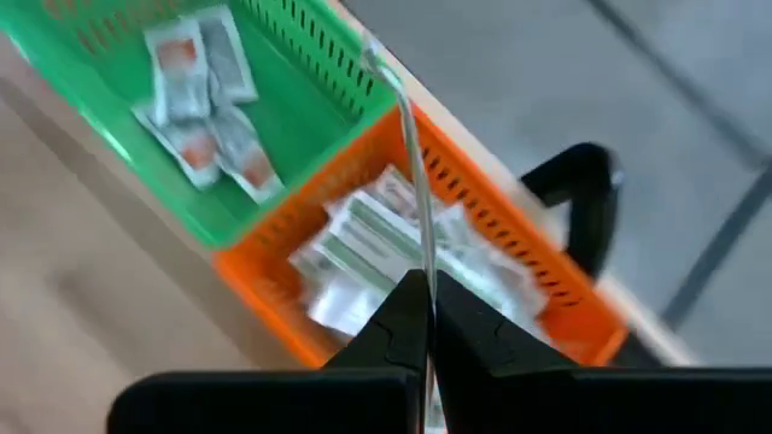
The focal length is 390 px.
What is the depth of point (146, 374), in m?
0.19
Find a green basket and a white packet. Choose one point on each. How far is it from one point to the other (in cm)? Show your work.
Green basket: at (76, 36), depth: about 19.4 cm
White packet: at (175, 42), depth: about 21.6 cm
Offset in the image plane: about 3.8 cm
Depth offset = 21.6 - 19.4 = 2.2 cm
Straight-line distance = sqrt(offset in the image plane^2 + depth offset^2) = sqrt(3.8^2 + 2.2^2) = 4.4 cm
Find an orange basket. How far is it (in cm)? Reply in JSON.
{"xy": [585, 329], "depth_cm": 18.5}
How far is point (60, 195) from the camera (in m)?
0.20
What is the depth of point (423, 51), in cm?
122.9
